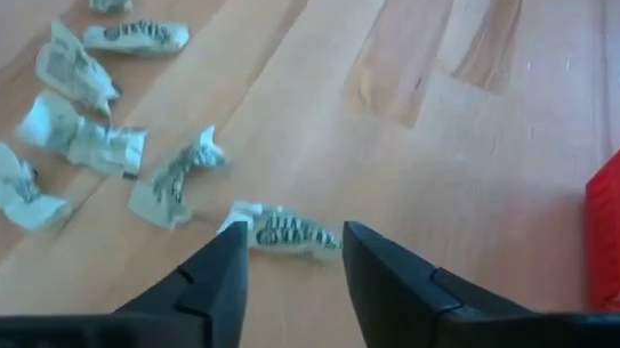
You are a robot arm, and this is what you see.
Operator: Suppose you drive the end effector forward by 6 centimeters. Would you still come up short of the basket seen at (616, 235)? Yes or no?
Robot: no
Operator: Looking at the image, is the basket seen at (616, 235) situated on the gripper's left or right?
Robot: right
